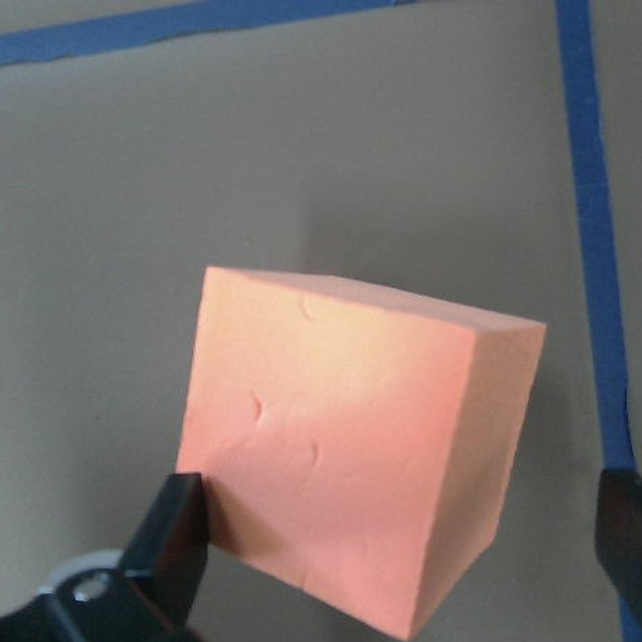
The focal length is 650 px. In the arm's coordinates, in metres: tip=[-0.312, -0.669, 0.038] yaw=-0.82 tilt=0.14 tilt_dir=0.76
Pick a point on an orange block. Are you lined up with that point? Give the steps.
Orange block: pixel (357, 464)
Spot straight below the gripper: (401, 489)
Gap right in the image ~ -0.010 m
Gap up in the image ~ 0.015 m
Image right, in the arm's axes = (cos(yaw), sin(yaw)) = (cos(-0.82), sin(-0.82)) = (0.682, -0.731)
Image up, in the arm's axes = (-sin(yaw), cos(yaw)) = (0.731, 0.682)
Move = gap right * image right + gap up * image up = -0.010 * (0.682, -0.731) + 0.015 * (0.731, 0.682) = (0.004, 0.018) m
New position = tip + move = (-0.312, -0.669) + (0.004, 0.018) = (-0.308, -0.651) m
Length of the move = sqrt(0.004**2 + 0.018**2) = 0.018 m
Lined up (within 0.02 m)? 0.018 < 0.02, so yes
